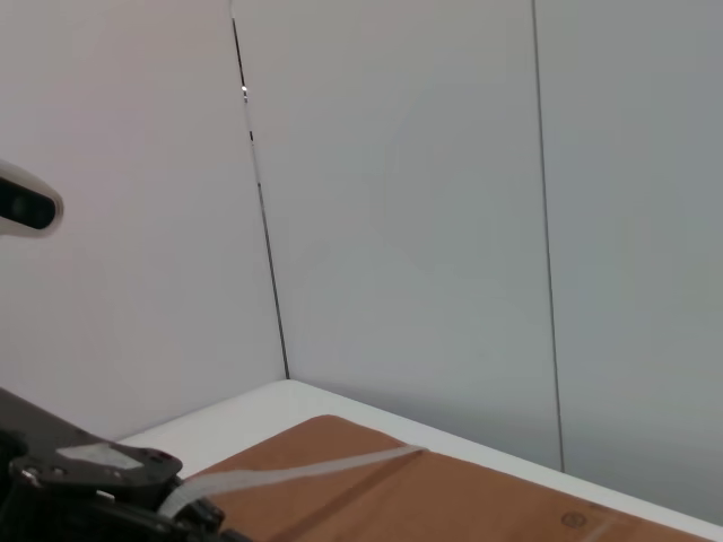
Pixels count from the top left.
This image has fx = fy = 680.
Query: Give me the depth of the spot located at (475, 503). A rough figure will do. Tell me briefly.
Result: Somewhere near 51 centimeters.
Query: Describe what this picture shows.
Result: A black gripper with a pale translucent strip reaches in from the lower left over a brown surface with a white border, with plain whitish-grey panels behind it and part of a white device with a dark end at the left edge.
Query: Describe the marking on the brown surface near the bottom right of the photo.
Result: There is a small, dark, roughly oval mark on it.
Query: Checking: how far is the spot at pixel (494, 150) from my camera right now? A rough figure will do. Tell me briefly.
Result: 62 centimeters from the camera.
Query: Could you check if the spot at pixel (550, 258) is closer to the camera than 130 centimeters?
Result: Yes
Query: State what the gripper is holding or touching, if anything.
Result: The gripper doesn't appear to be holding any object, though a pale translucent strip extends from it over the brown surface.
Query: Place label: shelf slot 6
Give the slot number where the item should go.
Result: Slot 6
